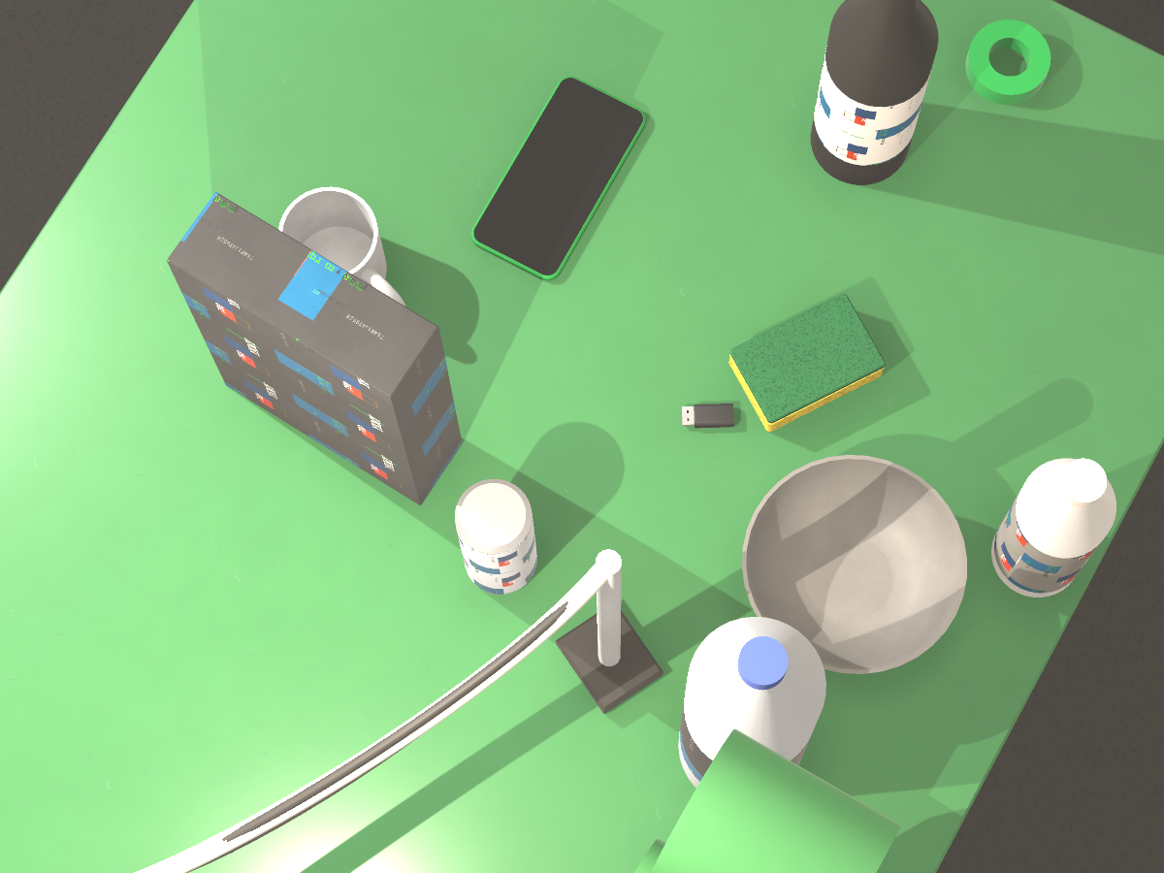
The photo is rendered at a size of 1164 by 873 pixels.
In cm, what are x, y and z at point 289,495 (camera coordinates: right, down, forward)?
(-21.6, 4.3, 195.4)

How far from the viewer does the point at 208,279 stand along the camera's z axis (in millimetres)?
1709

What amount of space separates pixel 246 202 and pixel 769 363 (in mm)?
418

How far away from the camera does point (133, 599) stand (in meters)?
1.933

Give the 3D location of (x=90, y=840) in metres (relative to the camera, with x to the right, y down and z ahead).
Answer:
(-0.349, 0.287, 1.885)

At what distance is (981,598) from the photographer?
1926mm

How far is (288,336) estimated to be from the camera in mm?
1701

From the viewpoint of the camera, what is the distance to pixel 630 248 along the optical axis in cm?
200.4

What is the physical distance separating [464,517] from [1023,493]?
380 millimetres

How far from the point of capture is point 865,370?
1945 mm

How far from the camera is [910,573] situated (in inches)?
75.80

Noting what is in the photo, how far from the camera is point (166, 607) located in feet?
6.336

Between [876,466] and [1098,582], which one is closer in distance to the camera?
[876,466]

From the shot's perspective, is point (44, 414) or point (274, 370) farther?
point (44, 414)

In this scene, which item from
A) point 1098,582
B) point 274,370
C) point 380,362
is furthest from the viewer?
point 1098,582

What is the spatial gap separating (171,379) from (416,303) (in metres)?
0.192

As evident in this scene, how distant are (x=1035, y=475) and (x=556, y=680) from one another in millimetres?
377
